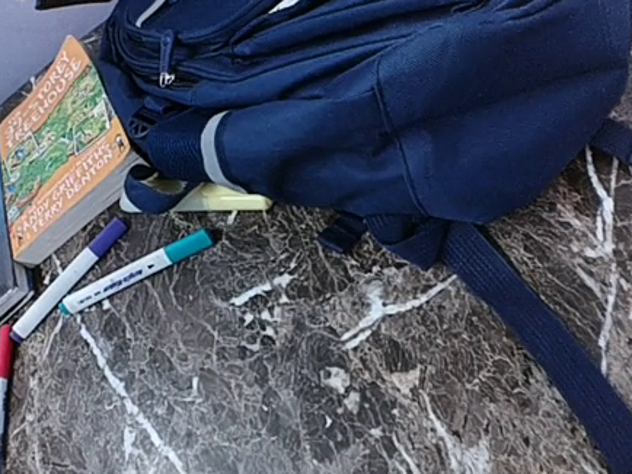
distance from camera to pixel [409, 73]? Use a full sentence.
The distance between the lens and pixel [409, 73] is 18.3 cm.
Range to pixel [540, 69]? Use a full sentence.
The distance from the camera to pixel [540, 69] is 18.9 cm.
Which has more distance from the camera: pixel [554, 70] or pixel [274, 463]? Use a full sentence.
Seen from the camera, of pixel [274, 463] and pixel [554, 70] the further one is pixel [274, 463].
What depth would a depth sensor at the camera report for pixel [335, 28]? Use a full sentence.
Seen from the camera, pixel [335, 28] lies at a depth of 22.0 cm.
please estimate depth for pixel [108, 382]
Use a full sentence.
The depth of pixel [108, 382] is 28.6 cm.
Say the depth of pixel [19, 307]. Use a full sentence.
Pixel [19, 307] sits 33.6 cm from the camera.
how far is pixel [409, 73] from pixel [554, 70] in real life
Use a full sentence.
The direct distance between pixel [554, 70] and pixel [409, 73] works out to 6.9 cm.
